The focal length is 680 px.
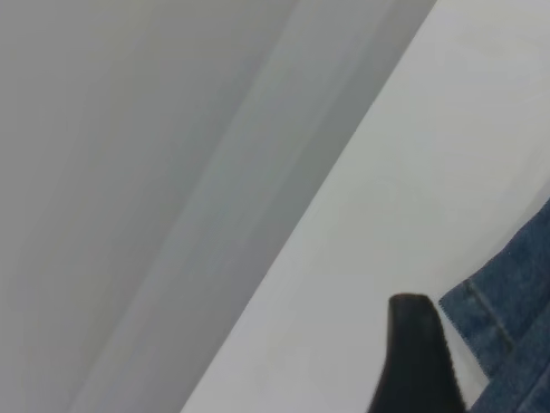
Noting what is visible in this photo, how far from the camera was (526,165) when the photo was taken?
0.968 ft

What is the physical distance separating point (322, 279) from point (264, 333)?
4.4 cm

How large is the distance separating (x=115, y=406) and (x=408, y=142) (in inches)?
9.44

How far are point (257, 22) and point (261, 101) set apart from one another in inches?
1.82

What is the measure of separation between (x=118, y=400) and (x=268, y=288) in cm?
13.1

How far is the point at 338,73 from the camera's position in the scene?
38.0 centimetres

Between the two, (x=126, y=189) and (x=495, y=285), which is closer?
(x=495, y=285)

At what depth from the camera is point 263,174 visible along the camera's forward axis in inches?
15.66

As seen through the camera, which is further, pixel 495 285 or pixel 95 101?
pixel 95 101

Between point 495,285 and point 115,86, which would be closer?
point 495,285

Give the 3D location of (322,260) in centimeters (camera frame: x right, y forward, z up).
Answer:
(2.4, 34.6, -2.8)

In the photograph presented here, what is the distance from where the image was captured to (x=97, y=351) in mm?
434

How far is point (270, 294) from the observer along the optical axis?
1.183 ft

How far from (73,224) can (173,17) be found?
0.134 meters

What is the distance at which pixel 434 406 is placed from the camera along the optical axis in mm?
88

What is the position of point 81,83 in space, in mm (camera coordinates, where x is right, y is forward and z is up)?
(-106, 384, 68)

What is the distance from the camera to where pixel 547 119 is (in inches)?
11.56

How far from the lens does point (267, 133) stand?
1.322 feet

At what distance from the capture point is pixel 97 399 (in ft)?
1.420

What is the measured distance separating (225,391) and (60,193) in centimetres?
14.7

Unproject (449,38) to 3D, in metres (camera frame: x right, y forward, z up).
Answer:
(0.085, 0.332, 0.083)
